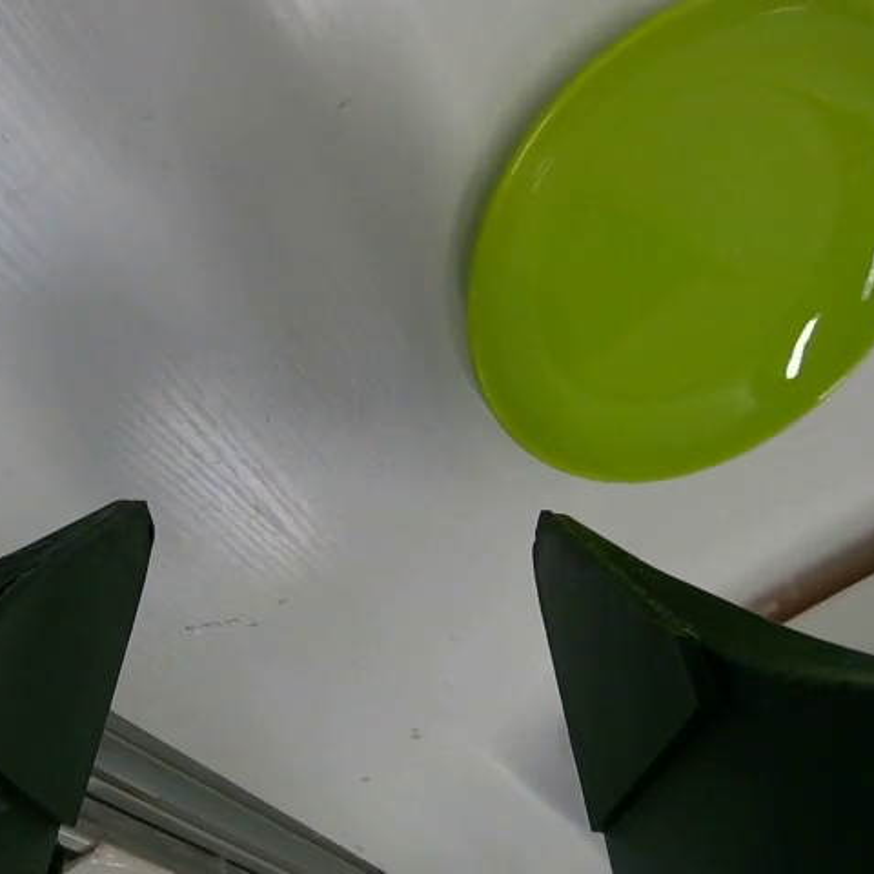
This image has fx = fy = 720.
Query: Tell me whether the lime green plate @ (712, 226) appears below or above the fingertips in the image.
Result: The lime green plate @ (712, 226) appears above the fingertips in the image.
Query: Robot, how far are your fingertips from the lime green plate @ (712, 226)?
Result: Measured from the fingertips, the lime green plate is 154 millimetres away.
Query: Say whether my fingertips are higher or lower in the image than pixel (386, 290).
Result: The fingertips are lower in the image.
